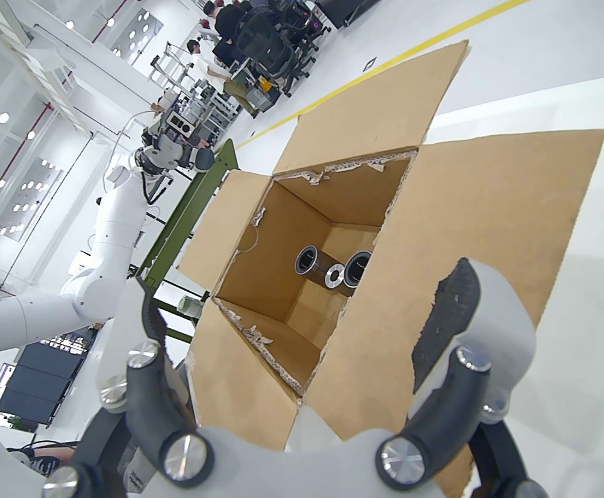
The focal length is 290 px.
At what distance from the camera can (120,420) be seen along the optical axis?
7.0cm

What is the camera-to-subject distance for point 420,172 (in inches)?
8.95

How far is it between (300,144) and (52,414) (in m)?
5.960

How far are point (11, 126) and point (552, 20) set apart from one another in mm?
8125

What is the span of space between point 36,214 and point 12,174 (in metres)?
0.904

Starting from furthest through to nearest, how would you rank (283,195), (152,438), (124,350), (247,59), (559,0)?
1. (247,59)
2. (559,0)
3. (283,195)
4. (124,350)
5. (152,438)

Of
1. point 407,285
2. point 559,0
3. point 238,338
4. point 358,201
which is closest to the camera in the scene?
point 407,285

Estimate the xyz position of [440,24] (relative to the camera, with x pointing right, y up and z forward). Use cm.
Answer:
(90.2, 147.5, 181.1)

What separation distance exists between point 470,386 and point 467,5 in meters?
2.410

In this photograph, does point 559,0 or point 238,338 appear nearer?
point 238,338

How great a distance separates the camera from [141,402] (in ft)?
0.218

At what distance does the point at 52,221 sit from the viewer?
5.698m

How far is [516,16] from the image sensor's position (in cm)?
128.6

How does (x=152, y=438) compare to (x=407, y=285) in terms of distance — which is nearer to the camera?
(x=152, y=438)

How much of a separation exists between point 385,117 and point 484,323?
0.273 metres

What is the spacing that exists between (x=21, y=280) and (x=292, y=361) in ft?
25.385

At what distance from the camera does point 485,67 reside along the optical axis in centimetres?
130.2

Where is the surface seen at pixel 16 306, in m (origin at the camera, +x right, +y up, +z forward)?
(-0.492, -0.098, 0.460)

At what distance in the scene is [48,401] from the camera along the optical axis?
4055mm

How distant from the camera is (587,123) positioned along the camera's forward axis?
0.286m

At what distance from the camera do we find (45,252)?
567.1 centimetres

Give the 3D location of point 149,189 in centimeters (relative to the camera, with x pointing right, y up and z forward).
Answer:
(-34.3, 13.2, 63.3)

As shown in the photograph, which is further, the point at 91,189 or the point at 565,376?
the point at 91,189
